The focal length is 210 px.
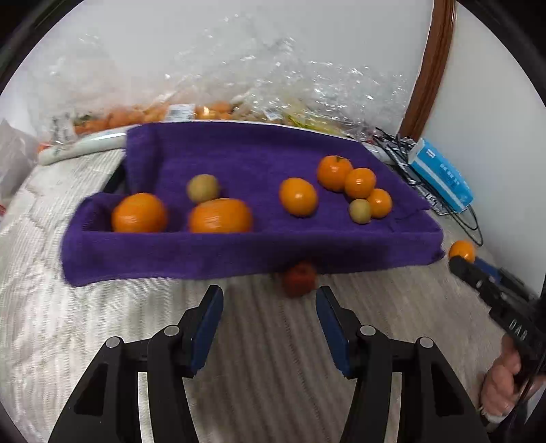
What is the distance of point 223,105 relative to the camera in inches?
12.37

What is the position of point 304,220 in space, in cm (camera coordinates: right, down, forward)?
(3.3, -1.4, 19.1)

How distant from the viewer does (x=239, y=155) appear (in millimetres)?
251

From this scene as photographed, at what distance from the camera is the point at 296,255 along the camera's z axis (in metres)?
0.14

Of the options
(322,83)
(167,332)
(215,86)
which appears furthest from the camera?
(322,83)

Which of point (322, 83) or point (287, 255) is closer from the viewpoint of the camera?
point (287, 255)

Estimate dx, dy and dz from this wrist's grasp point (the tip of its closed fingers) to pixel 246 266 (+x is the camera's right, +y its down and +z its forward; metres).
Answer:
(-0.015, -0.015, 0.008)

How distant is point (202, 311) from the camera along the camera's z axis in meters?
0.09

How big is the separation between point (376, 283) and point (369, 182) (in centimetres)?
10.3

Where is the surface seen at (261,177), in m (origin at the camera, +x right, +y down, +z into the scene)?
(-0.008, -0.065, 0.226)

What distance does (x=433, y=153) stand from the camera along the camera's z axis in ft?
0.91

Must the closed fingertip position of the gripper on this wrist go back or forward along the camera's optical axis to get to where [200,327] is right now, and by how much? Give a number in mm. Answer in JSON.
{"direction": "back", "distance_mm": 52}

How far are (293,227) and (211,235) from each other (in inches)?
3.32

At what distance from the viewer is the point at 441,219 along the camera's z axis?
0.906 feet

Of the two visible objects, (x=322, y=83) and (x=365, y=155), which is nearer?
(x=365, y=155)

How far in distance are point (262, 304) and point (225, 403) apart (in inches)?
2.78

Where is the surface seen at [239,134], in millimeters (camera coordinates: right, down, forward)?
(-40, -138, 256)

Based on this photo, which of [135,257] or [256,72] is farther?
[256,72]

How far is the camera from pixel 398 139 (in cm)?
35.3

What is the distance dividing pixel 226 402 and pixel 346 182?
0.22 m

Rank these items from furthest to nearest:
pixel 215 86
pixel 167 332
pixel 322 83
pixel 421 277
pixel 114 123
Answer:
pixel 322 83, pixel 215 86, pixel 114 123, pixel 421 277, pixel 167 332

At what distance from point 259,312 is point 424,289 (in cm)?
16.9

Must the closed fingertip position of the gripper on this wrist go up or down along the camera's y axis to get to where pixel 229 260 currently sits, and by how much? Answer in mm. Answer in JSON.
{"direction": "up", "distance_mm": 20}

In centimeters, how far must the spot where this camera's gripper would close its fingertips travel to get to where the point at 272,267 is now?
1.9

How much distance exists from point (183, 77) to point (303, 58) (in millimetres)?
235

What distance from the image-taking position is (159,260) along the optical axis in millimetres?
120

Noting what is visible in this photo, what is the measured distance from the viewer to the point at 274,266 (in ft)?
0.47
